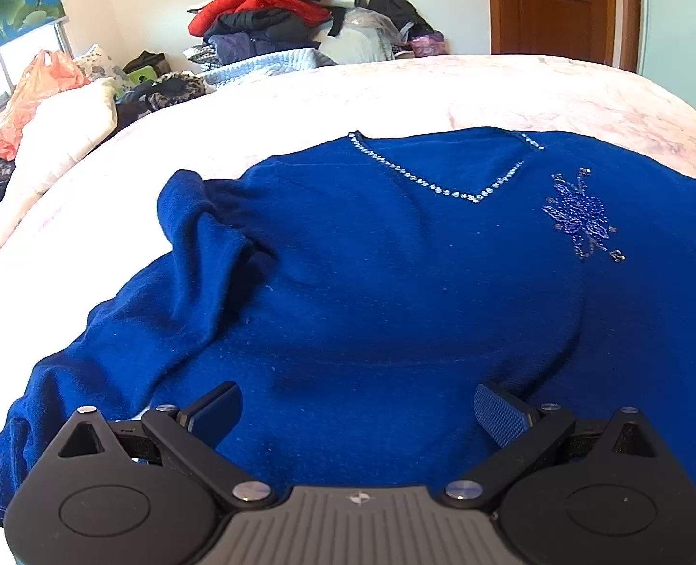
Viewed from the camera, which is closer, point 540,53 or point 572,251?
point 572,251

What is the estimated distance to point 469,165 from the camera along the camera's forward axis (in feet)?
1.014

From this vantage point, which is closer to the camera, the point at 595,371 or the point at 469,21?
the point at 595,371

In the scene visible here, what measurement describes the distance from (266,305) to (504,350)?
14.5 cm

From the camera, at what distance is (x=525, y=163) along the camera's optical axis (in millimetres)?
290

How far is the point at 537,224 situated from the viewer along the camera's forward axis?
24.1 centimetres

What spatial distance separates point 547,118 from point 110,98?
90.2 centimetres

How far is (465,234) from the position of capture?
0.806ft

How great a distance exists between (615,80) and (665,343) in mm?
627

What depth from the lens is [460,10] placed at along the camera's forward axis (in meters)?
1.738

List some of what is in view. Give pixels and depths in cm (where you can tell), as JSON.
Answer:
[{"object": "pale pink bed", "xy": [459, 97], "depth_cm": 44.1}, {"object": "orange plastic bag", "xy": [29, 97]}, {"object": "brown wooden door", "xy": [561, 15]}, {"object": "white quilt", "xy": [58, 136]}, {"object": "dark blue sweater", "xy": [387, 276], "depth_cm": 22.5}]

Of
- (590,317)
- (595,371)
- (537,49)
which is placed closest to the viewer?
(595,371)

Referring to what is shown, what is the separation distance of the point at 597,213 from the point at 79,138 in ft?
2.996

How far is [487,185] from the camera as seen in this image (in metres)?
0.283

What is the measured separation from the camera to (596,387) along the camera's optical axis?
144 millimetres

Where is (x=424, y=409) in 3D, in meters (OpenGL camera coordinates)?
(0.035, -0.057, -0.154)

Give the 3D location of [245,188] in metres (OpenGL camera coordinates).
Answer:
(-0.096, 0.089, -0.323)

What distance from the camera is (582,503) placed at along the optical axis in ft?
0.149
